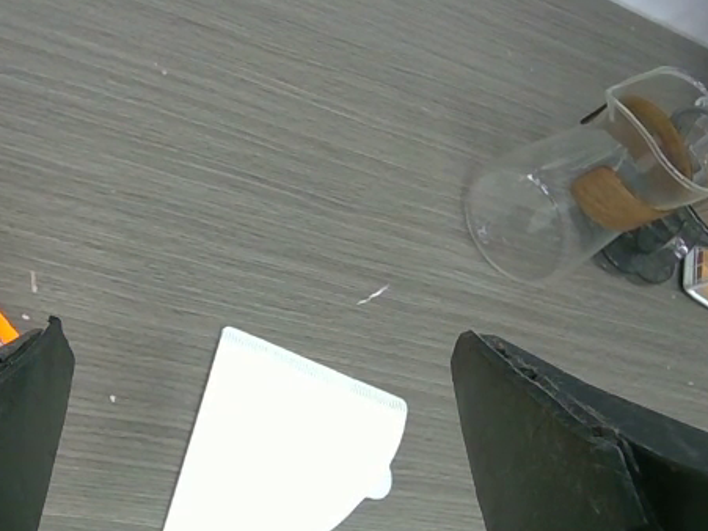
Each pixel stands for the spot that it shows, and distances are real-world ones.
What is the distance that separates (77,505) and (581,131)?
322 mm

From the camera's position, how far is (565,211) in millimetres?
409

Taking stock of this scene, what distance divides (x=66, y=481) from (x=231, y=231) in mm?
152

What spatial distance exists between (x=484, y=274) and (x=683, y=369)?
17.5 centimetres

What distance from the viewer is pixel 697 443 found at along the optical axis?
0.089m

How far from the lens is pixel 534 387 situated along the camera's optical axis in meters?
0.111

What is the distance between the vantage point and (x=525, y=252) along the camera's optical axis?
466 mm

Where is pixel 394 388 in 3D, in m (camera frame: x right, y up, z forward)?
(0.022, -0.069, 0.387)

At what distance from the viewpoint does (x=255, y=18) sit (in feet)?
1.389

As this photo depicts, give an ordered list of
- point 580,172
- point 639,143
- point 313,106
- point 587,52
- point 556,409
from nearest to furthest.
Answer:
point 556,409
point 639,143
point 580,172
point 313,106
point 587,52

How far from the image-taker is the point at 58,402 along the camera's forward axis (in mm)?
136

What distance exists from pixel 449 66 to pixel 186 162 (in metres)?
0.219

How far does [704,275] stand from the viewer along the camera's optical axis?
20.85 inches

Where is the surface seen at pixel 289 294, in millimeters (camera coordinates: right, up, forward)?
(-36, -16, 374)

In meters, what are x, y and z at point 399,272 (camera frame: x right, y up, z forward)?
(0.026, -0.004, 0.414)

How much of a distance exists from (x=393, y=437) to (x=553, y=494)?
0.280m

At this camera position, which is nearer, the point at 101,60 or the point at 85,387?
the point at 85,387

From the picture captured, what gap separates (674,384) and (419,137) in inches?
9.74

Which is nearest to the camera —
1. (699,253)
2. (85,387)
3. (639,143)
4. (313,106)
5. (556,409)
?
(556,409)

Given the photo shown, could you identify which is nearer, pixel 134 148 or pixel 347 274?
pixel 134 148

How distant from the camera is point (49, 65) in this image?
34.8cm

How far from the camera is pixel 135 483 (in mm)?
304

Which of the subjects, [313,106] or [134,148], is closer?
[134,148]
